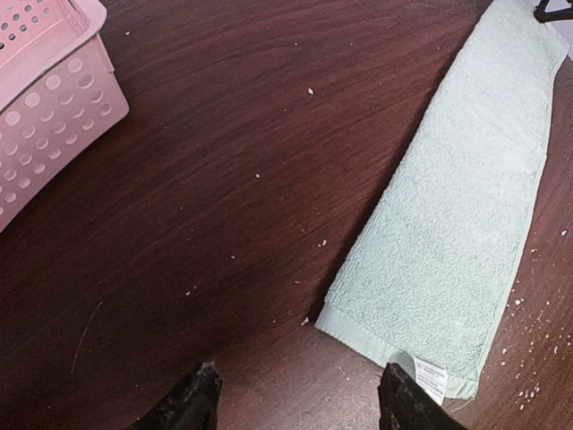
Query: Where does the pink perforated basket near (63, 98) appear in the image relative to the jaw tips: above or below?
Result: Above
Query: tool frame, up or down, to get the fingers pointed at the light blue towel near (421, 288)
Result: Down
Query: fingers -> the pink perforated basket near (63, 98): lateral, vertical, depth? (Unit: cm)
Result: Left by 13 centimeters; up by 10 centimeters; forward by 8 centimeters
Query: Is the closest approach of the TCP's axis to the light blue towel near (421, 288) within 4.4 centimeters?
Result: No
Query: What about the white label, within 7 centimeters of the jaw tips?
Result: No
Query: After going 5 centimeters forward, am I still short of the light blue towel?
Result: Yes
